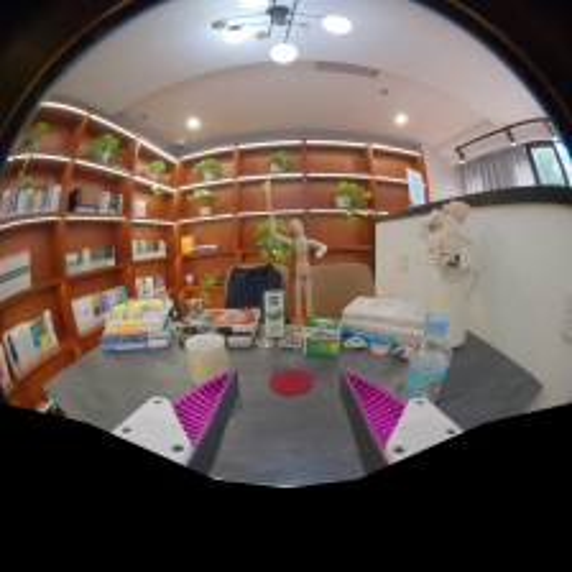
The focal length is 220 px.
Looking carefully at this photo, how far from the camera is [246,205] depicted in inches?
97.66

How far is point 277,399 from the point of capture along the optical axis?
36.1 cm

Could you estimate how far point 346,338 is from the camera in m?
0.599

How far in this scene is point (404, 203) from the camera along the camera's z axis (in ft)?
7.814

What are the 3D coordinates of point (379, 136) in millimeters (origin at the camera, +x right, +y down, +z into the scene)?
(1135, -1833, 2124)

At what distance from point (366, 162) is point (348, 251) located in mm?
1141

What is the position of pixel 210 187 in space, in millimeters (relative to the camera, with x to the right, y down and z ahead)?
(-945, -1196, 2452)

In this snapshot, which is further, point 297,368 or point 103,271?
point 103,271

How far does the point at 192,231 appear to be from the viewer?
2588mm

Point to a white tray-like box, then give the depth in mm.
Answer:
[384, 320], 542 mm

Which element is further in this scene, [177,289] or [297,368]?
[177,289]

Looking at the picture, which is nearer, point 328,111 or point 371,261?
point 328,111

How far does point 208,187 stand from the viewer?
2.444 metres

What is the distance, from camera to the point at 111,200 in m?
1.360

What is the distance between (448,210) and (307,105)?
2.012 metres

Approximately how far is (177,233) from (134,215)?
0.703 metres

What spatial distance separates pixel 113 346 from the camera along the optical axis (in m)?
0.477

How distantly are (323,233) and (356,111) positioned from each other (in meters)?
1.494
